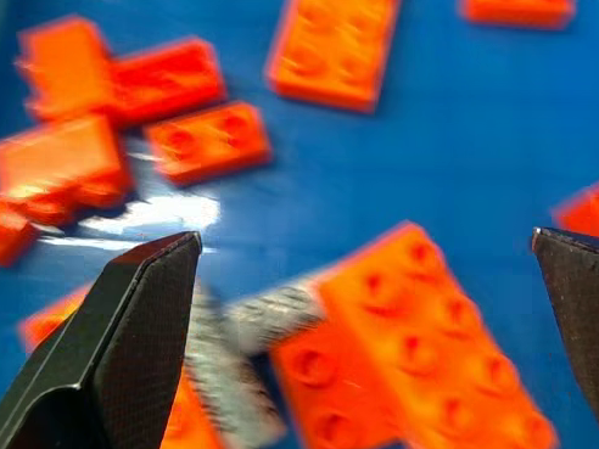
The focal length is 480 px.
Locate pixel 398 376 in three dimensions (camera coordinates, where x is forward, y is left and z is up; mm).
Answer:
(112, -23, -35)

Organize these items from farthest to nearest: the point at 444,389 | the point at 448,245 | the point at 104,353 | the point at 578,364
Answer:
the point at 448,245 > the point at 444,389 > the point at 578,364 > the point at 104,353

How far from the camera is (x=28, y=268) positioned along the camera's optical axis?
0.448 feet

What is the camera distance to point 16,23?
16.1 cm

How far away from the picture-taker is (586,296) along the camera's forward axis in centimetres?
8.6

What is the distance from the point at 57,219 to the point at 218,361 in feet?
0.209

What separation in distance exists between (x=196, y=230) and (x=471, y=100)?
3.80 inches

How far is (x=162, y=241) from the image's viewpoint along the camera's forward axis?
9.3 cm

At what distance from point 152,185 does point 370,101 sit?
71 millimetres

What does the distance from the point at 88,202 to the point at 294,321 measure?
0.225 feet

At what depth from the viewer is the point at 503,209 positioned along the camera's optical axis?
14.2cm

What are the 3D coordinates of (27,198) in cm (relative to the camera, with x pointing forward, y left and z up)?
(12.9, 7.4, 0.7)

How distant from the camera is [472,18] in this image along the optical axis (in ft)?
0.537

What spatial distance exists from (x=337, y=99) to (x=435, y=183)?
1.56 inches

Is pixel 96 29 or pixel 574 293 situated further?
pixel 96 29

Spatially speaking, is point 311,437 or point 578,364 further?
point 311,437

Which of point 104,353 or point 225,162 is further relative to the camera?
point 225,162

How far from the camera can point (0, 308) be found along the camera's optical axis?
133 millimetres

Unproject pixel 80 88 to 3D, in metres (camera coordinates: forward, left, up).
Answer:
(0.139, 0.064, 0.040)

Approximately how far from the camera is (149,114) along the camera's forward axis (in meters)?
0.145

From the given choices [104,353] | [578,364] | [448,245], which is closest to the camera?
[104,353]

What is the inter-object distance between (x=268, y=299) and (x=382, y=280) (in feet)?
0.099

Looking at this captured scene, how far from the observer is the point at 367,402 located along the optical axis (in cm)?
11.9
